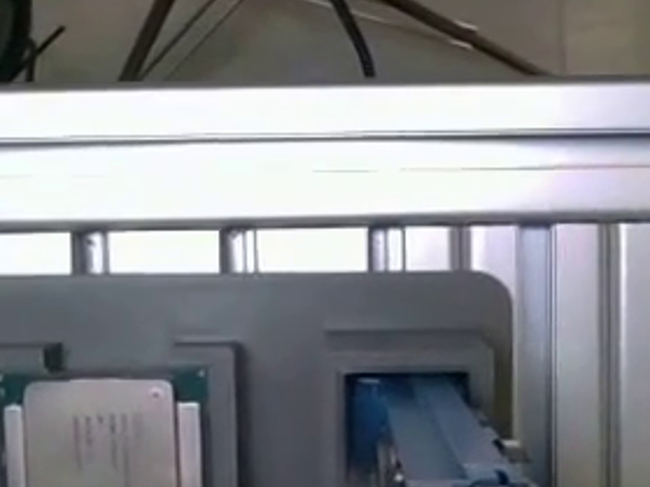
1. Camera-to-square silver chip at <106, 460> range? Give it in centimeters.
23.3
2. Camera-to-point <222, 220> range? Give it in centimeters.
25.3
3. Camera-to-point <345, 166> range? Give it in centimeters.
25.2
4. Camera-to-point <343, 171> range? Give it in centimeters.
25.2
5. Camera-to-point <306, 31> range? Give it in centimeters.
105.4
